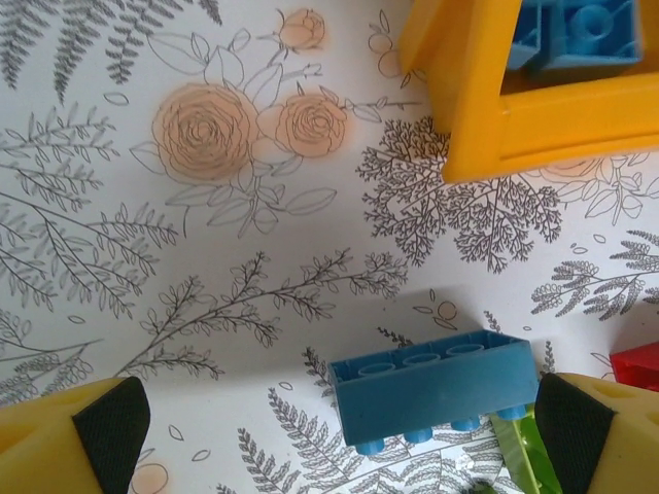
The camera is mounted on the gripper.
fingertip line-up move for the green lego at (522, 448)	2.4 inches right, then 1.8 inches down
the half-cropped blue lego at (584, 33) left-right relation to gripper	right
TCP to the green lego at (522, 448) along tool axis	0.8 inches
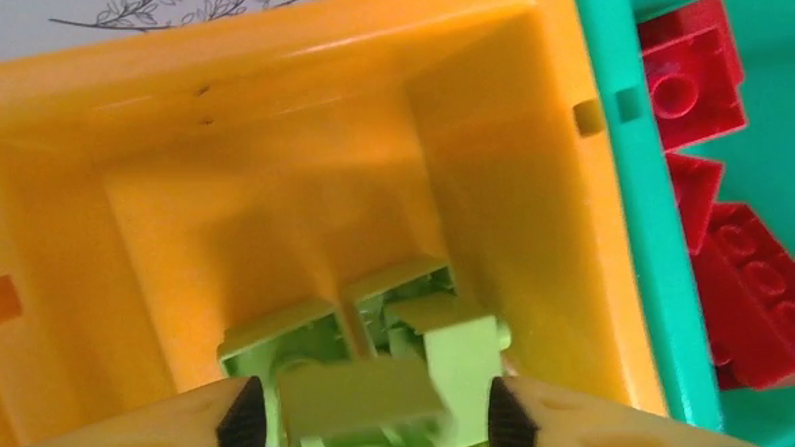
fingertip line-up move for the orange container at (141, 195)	2.7 inches left, then 0.3 inches up
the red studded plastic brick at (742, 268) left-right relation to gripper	right
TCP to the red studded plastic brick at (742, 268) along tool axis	3.3 inches
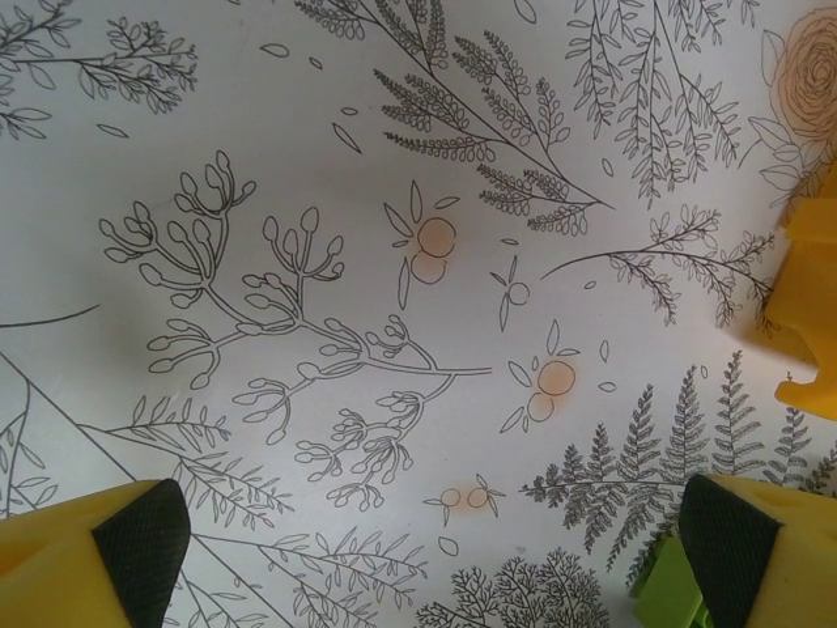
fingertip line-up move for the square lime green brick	3.2 inches right, then 3.5 inches down
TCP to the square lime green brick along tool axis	1.6 inches
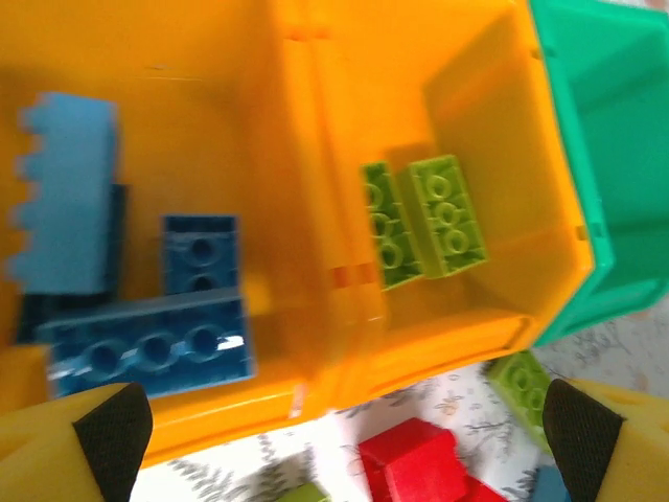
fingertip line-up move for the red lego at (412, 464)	1.3 inches right, then 3.9 inches down
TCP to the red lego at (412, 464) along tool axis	2.2 inches
